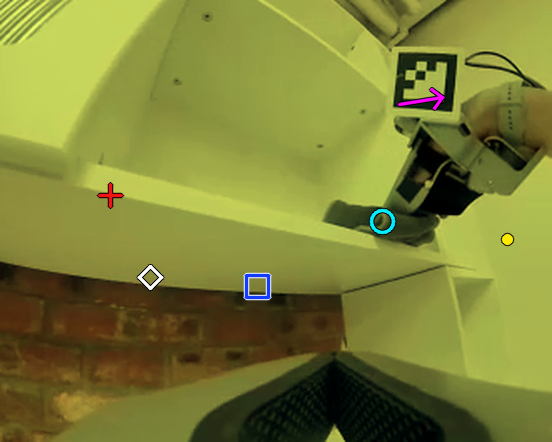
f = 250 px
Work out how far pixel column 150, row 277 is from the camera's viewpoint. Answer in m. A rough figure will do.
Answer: 0.30
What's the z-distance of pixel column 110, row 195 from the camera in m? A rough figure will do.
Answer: 0.13
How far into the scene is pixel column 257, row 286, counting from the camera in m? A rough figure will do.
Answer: 0.36
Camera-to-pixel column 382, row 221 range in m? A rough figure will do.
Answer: 0.23
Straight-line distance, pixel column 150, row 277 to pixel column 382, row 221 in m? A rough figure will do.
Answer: 0.27
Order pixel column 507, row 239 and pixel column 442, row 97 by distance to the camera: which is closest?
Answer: pixel column 442, row 97
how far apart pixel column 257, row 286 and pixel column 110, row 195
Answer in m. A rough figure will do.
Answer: 0.27
